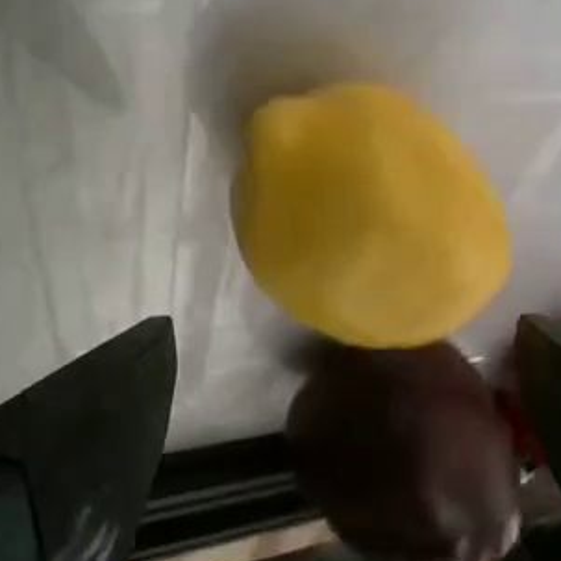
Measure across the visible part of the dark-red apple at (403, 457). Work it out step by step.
Actual size ≈ 7.0 cm
Edges: (293, 457), (515, 457)
Apparent size = 515 − 293 = 222 px
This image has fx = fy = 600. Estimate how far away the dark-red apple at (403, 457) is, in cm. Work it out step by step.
Distance = focal length × actual size ÷ apparent size = 600 × 7.0 ÷ 222 = 18.9 cm
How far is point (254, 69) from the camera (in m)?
0.11
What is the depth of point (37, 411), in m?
0.07
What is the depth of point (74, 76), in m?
0.10
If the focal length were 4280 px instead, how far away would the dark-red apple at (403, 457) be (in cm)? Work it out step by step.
Distance = focal length × actual size ÷ apparent size = 4280 × 7.0 ÷ 222 = 135.0 cm
